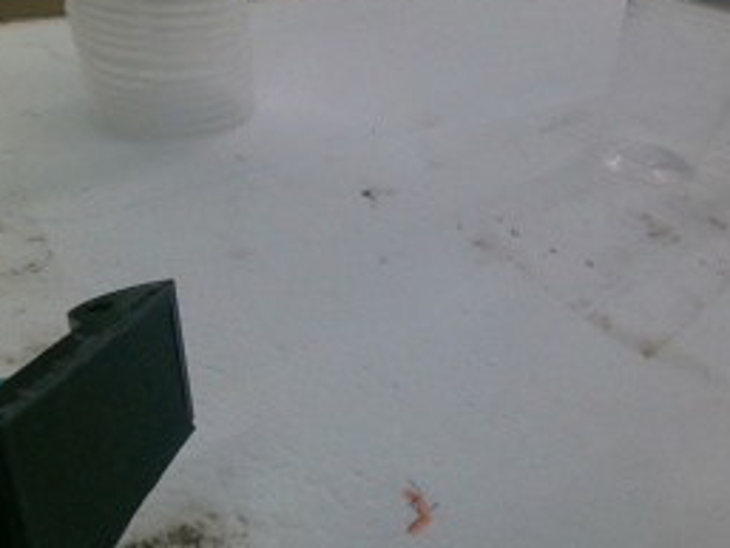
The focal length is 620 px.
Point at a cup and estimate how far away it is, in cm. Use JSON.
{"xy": [157, 7], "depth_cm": 22.7}
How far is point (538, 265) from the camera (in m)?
0.222
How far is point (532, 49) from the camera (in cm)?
42.0
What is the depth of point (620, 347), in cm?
19.2
